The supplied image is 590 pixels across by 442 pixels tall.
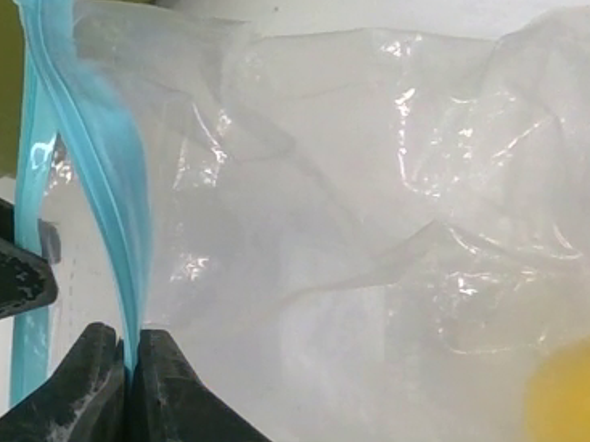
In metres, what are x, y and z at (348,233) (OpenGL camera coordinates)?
(0.023, -0.006, -0.344)

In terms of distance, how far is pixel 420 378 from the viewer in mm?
315

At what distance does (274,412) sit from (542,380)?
0.11m

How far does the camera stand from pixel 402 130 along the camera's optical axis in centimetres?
35.1

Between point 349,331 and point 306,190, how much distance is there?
0.07 meters

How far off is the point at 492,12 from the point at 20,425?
0.32 m

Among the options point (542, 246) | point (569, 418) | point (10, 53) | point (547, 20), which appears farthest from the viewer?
point (10, 53)

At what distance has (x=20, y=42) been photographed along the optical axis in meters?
0.39

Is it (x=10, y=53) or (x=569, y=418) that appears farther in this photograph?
(x=10, y=53)

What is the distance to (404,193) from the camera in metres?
0.34

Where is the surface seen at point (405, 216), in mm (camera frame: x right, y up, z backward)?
(49, 2, -338)

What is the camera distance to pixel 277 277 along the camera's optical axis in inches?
13.47

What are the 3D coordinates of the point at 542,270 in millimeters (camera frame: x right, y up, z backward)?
(96, -21, -305)

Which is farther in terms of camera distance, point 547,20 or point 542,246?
point 547,20

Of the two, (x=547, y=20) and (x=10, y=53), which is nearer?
(x=547, y=20)

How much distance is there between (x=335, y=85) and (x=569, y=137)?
110 mm

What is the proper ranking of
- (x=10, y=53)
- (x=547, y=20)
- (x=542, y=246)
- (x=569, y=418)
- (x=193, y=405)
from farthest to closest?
(x=10, y=53)
(x=547, y=20)
(x=542, y=246)
(x=569, y=418)
(x=193, y=405)

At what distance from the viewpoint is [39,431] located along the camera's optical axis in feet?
0.27

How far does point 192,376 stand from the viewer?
4.31 inches

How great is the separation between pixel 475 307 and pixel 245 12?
8.65 inches

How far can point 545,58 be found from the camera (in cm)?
33.1

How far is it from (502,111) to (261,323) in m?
0.14

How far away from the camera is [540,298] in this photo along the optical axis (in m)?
0.30
